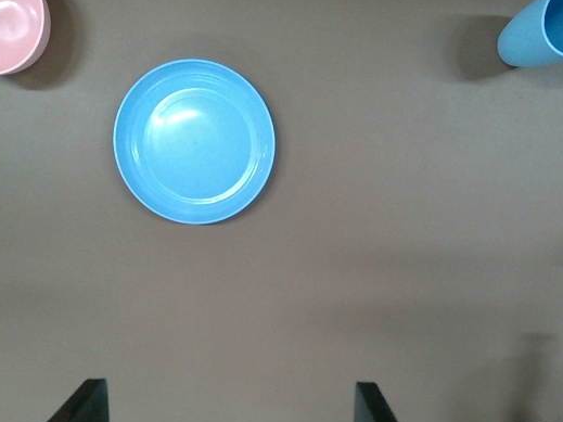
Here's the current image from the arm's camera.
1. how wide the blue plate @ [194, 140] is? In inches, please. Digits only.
7.9
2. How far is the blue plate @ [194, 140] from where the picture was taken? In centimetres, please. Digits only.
53.0
